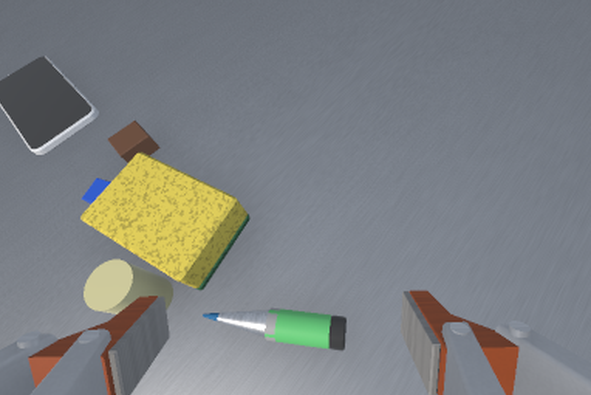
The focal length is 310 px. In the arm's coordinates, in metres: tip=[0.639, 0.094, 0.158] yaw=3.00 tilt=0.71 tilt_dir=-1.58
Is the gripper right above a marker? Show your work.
Marker: pixel (290, 326)
Going straight down, the gripper lands at: (313, 331)
Offset right in the image ≈ -0.014 m
Offset up in the image ≈ 0.003 m
Image right, in the arm's axes = (cos(yaw), sin(yaw)) = (cos(3.00), sin(3.00)) = (-0.990, 0.141)
Image up, in the arm's axes = (-sin(yaw), cos(yaw)) = (-0.141, -0.990)
Move = offset right * image right + offset up * image up = -0.014 * (-0.990, 0.141) + 0.003 * (-0.141, -0.990) = (0.013, -0.005) m
Goal = tip + move = (0.639, 0.094) + (0.013, -0.005) = (0.652, 0.089) m
Length of the move = sqrt(0.013^2 + (-0.005)^2) = 0.014 m
Lined up (within 0.02 m)? 0.014 < 0.02, so yes
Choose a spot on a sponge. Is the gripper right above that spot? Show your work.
Sponge: pixel (169, 219)
Going straight down, the gripper lands at: (313, 331)
Offset right in the image ≈ -0.093 m
Offset up in the image ≈ 0.070 m
Image right, in the arm's axes = (cos(yaw), sin(yaw)) = (cos(3.00), sin(3.00)) = (-0.990, 0.141)
Image up, in the arm's axes = (-sin(yaw), cos(yaw)) = (-0.141, -0.990)
Move = offset right * image right + offset up * image up = -0.093 * (-0.990, 0.141) + 0.070 * (-0.141, -0.990) = (0.082, -0.082) m
Goal = tip + move = (0.639, 0.094) + (0.082, -0.082) = (0.721, 0.012) m
Length of the move = sqrt(0.082^2 + (-0.082)^2) = 0.116 m
Lined up (within 0.02 m)? 0.116 >= 0.02, so no
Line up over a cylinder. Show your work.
Cylinder: pixel (122, 287)
Going straight down, the gripper lands at: (313, 331)
Offset right in the image ≈ -0.105 m
Offset up in the image ≈ 0.024 m
Image right, in the arm's axes = (cos(yaw), sin(yaw)) = (cos(3.00), sin(3.00)) = (-0.990, 0.141)
Image up, in the arm's axes = (-sin(yaw), cos(yaw)) = (-0.141, -0.990)
Move = offset right * image right + offset up * image up = -0.105 * (-0.990, 0.141) + 0.024 * (-0.141, -0.990) = (0.101, -0.039) m
Goal = tip + move = (0.639, 0.094) + (0.101, -0.039) = (0.740, 0.055) m
Length of the move = sqrt(0.101^2 + (-0.039)^2) = 0.108 m
Lined up already (within 0.02 m)? 0.108 >= 0.02, so no
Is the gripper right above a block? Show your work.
Block: pixel (133, 141)
Going straight down, the gripper lands at: (313, 331)
Offset right in the image ≈ -0.150 m
Offset up in the image ≈ 0.150 m
Image right, in the arm's axes = (cos(yaw), sin(yaw)) = (cos(3.00), sin(3.00)) = (-0.990, 0.141)
Image up, in the arm's axes = (-sin(yaw), cos(yaw)) = (-0.141, -0.990)
Move = offset right * image right + offset up * image up = -0.150 * (-0.990, 0.141) + 0.150 * (-0.141, -0.990) = (0.127, -0.170) m
Goal = tip + move = (0.639, 0.094) + (0.127, -0.170) = (0.766, -0.076) m
Length of the move = sqrt(0.127^2 + (-0.170)^2) = 0.212 m
Lined up (within 0.02 m)? 0.212 >= 0.02, so no
